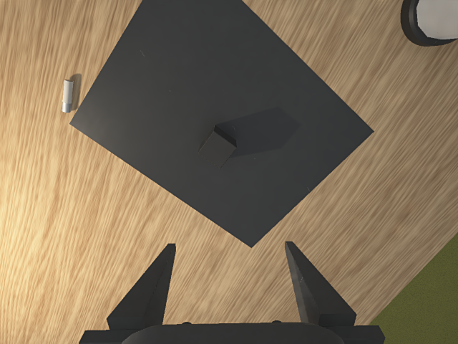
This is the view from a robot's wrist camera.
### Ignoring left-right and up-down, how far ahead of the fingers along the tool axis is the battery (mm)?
236mm

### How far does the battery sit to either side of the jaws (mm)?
221mm to the left

